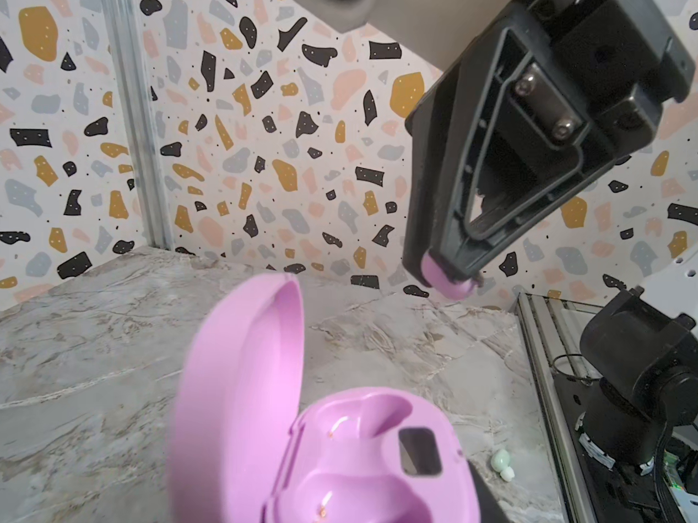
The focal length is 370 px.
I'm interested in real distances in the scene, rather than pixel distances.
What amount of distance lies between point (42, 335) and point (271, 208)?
38.7cm

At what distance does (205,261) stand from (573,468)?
2.076ft

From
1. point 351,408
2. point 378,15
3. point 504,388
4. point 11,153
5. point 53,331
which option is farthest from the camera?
point 11,153

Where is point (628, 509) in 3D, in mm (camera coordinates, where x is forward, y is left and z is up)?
(292, -240, -198)

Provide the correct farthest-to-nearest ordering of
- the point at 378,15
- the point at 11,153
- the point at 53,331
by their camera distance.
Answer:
the point at 11,153 > the point at 53,331 > the point at 378,15

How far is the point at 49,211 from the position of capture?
606 mm

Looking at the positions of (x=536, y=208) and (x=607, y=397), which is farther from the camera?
(x=607, y=397)

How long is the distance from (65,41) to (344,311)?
22.20 inches

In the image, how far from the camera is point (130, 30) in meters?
0.663

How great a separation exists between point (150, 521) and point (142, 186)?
2.024 ft

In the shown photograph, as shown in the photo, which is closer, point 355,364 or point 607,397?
point 607,397

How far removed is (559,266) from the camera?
0.620 meters

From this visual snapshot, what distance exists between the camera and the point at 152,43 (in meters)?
0.676

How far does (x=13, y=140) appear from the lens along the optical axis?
54.6 centimetres

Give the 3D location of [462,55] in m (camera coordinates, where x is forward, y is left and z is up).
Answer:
(0.146, -0.045, 0.076)

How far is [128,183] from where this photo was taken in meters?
0.734

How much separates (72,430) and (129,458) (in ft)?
0.239

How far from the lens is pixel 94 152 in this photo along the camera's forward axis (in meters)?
0.660

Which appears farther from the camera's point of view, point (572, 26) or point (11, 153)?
point (11, 153)

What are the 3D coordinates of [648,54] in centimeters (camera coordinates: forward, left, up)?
(11.9, -10.0, 6.4)

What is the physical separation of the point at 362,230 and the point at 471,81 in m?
0.566

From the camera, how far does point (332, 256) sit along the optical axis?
2.404ft

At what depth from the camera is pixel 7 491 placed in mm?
307
